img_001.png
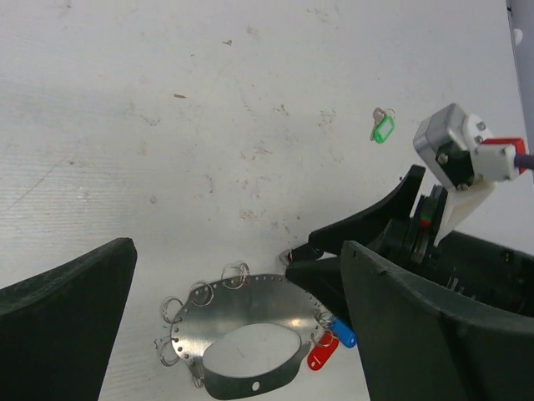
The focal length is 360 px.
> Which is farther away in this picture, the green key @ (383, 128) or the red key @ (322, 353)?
the green key
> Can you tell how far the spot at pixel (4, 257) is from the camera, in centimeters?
about 26.7 centimetres
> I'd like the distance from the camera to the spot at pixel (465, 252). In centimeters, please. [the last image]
about 24.1 centimetres
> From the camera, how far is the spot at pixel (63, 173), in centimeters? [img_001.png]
about 29.7 centimetres
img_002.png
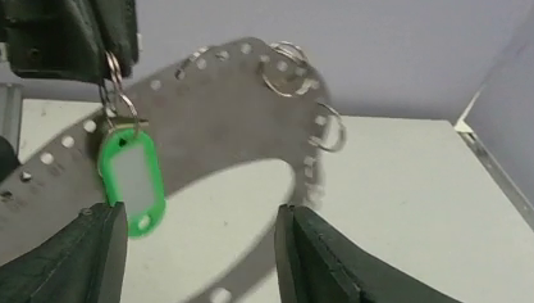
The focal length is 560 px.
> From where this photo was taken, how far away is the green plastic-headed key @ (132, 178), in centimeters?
about 19.8 centimetres
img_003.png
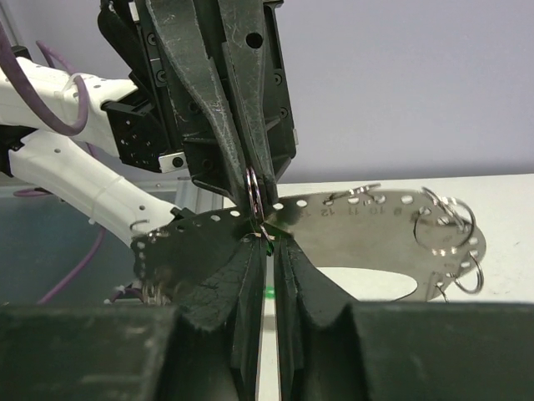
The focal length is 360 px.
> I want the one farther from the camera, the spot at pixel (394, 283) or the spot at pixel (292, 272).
the spot at pixel (394, 283)
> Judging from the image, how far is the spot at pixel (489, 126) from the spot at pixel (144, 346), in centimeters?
about 82.6 centimetres
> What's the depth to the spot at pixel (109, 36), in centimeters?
about 27.4 centimetres
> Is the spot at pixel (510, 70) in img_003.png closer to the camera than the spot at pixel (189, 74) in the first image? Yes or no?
no
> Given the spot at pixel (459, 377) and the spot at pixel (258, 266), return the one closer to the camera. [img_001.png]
the spot at pixel (459, 377)
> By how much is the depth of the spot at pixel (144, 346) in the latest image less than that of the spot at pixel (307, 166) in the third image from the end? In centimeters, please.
40.3 centimetres
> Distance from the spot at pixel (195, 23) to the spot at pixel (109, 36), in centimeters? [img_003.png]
about 14.8 centimetres
